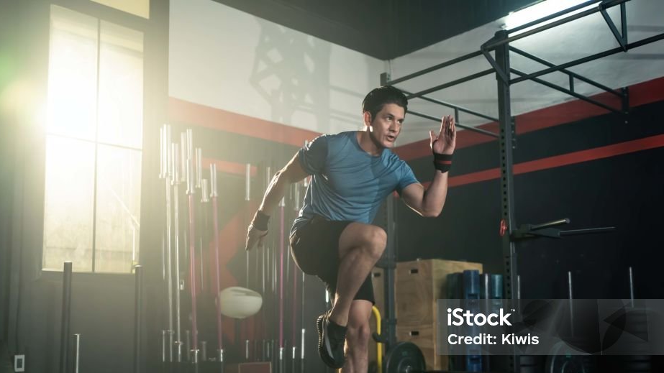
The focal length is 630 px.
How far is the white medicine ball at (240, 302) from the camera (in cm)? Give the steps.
Opposite edges: (219, 302), (262, 302)
Real span ≈ 37.2 cm
Span in pixels = 262 - 219 = 43 px
Distance from the camera = focal length × real span / span in pixels = 630 × 37.2 / 43 = 545.0 cm
